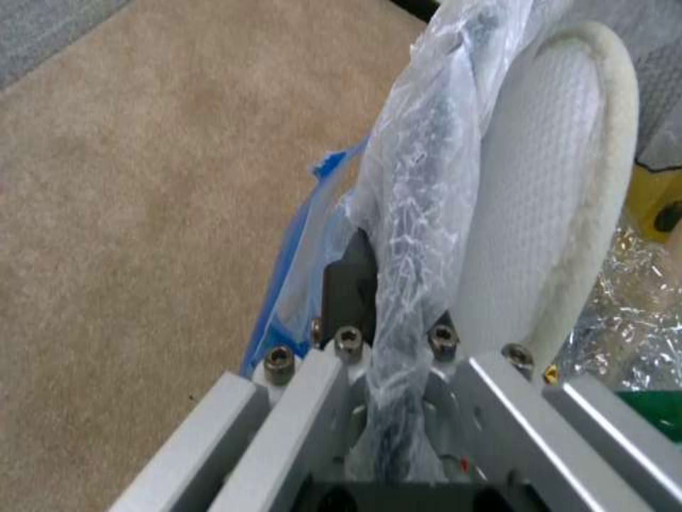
* **camera range to the spot at pixel 83,50:** 54.1 centimeters
* **the spot at pixel 224,246 camera range:** 46.0 centimeters
* **nearest to cam (the spot at pixel 18,134|the spot at pixel 148,331):** The spot at pixel 148,331
* **closer: the spot at pixel 19,104 or the spot at pixel 87,262:** The spot at pixel 87,262
